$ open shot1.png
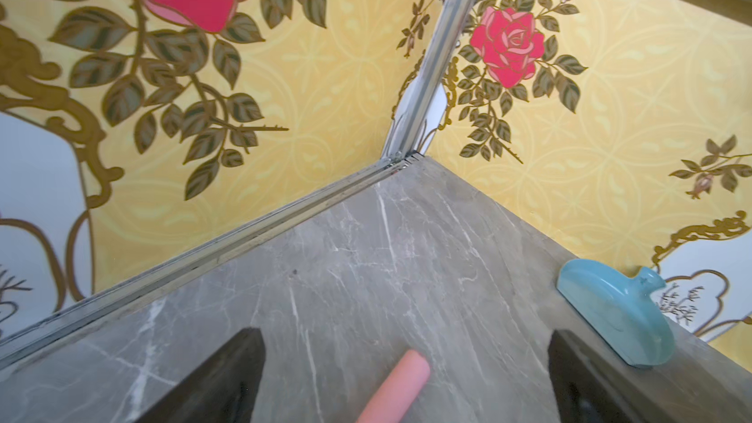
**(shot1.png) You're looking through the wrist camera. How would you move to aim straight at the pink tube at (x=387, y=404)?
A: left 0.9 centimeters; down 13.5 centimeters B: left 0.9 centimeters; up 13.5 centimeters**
A

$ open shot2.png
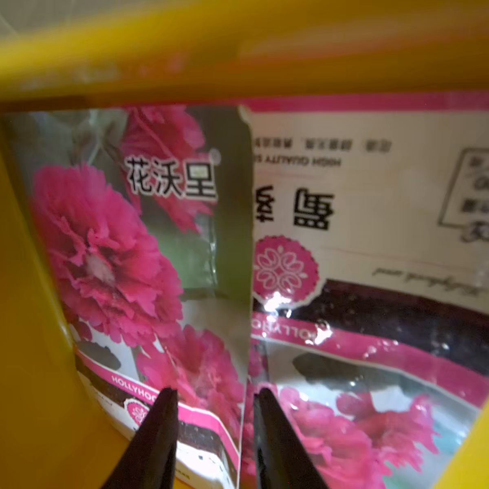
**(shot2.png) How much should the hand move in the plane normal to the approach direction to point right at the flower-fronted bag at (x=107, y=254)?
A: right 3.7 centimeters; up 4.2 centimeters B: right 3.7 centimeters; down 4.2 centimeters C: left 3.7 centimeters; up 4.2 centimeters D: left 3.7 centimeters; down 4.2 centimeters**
C

